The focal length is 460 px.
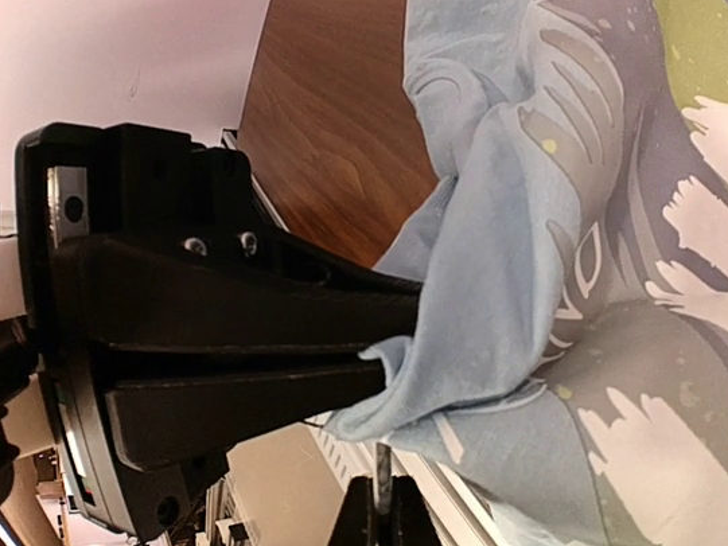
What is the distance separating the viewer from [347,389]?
8.5 cm

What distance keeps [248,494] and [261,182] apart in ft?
1.439

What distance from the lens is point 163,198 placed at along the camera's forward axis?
0.117 m

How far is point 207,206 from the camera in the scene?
0.126m

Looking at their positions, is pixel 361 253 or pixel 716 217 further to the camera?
pixel 361 253

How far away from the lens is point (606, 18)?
0.142m

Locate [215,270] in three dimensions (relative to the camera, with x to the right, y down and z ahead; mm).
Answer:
(-26, 0, 79)

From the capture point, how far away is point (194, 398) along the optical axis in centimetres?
7.9

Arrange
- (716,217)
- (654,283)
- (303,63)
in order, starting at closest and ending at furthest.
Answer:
(716,217) → (654,283) → (303,63)

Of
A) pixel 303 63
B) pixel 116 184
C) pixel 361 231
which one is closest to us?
pixel 116 184

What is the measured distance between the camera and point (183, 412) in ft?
0.259

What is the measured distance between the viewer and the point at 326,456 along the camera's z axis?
37.0cm

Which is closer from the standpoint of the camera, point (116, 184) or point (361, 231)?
point (116, 184)

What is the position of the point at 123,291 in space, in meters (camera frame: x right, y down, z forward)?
(-0.044, 0.004, 0.076)

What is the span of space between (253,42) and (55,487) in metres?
3.805

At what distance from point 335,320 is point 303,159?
12.96 inches

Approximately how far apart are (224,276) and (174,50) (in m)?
0.537

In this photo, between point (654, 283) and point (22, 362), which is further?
point (654, 283)

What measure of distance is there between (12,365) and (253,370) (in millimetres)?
57

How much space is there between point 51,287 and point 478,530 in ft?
0.781

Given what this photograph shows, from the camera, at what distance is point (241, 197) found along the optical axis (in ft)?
0.444

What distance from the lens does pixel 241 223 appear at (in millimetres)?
129

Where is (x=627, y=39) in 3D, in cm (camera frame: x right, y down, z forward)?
(10.2, -9.0, 14.1)
